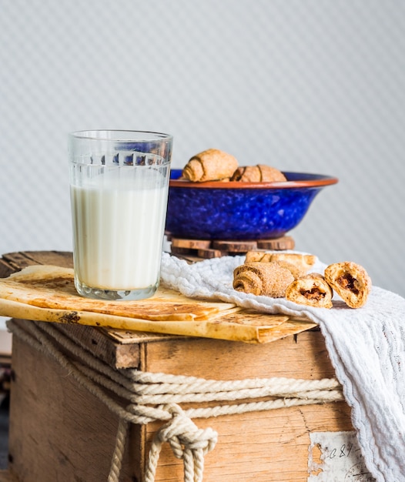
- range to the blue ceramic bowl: 1019 millimeters
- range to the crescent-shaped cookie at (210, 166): 1018 millimeters
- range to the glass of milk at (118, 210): 807 millimeters
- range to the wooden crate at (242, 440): 791 millimeters
